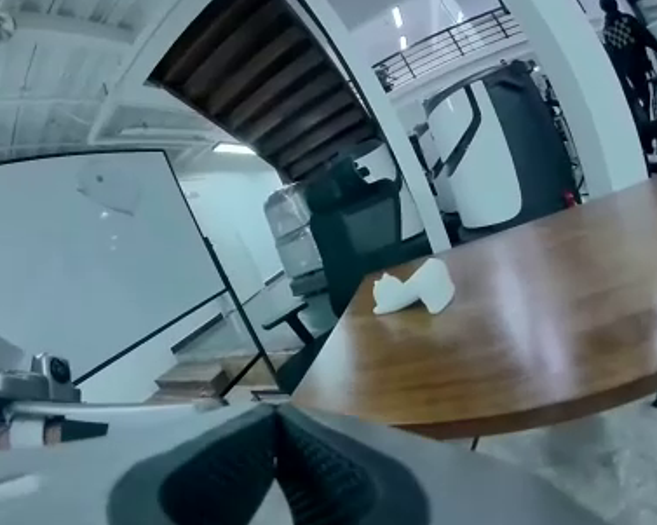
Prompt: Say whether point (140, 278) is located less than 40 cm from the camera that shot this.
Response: nope

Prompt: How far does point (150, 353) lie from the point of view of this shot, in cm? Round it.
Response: 224 cm

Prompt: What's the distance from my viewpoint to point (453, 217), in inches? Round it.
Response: 87 in

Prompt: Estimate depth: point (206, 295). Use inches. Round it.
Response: 49 in

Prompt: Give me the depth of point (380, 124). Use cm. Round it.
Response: 130 cm

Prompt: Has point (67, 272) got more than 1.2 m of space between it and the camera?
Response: nope

